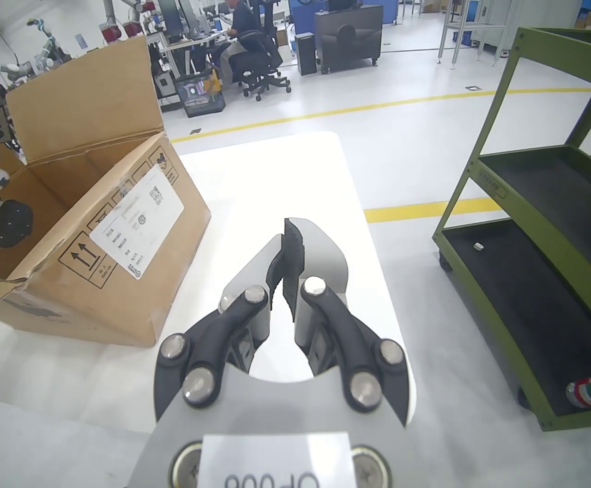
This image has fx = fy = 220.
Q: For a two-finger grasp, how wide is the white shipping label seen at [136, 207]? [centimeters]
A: about 7.0cm
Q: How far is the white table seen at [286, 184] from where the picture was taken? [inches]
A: about 17.2in
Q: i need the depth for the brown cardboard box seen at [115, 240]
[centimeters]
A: about 22.0cm
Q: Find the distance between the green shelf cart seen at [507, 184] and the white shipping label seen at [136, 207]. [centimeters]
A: about 77.6cm
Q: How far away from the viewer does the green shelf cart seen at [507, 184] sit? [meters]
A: about 0.511m
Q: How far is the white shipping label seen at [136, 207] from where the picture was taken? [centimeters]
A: about 24.8cm
